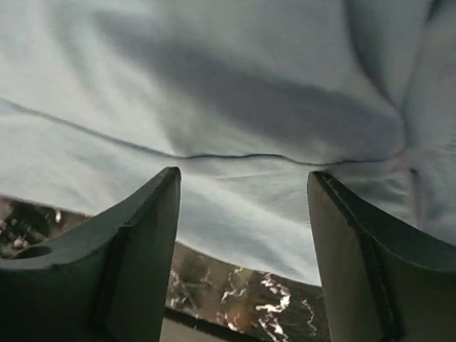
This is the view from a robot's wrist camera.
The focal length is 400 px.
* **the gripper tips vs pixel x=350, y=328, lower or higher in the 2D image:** higher
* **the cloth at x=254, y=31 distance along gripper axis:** 19 mm
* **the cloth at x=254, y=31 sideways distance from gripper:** right by 4 mm
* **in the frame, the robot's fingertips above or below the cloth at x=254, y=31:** below
